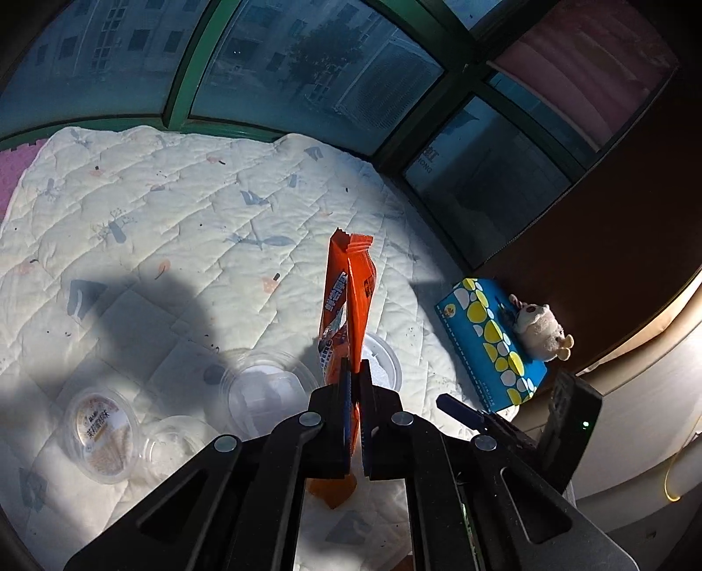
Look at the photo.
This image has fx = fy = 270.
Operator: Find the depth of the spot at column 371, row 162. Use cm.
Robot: 77.2 cm
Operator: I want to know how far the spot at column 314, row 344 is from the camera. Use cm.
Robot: 29.3 cm
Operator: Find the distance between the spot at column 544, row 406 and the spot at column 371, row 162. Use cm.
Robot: 102.3 cm
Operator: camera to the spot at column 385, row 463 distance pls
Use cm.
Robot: 6.4 cm
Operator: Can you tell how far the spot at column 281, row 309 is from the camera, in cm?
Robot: 29.6 cm
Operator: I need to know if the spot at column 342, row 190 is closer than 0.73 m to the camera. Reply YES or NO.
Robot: YES
